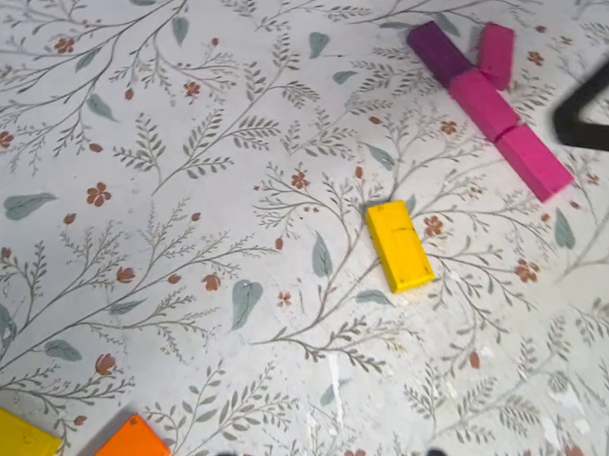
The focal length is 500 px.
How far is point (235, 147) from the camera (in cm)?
37.9
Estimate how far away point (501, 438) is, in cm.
31.5
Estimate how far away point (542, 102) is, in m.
0.446
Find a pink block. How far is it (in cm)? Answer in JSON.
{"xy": [530, 156], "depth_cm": 39.9}
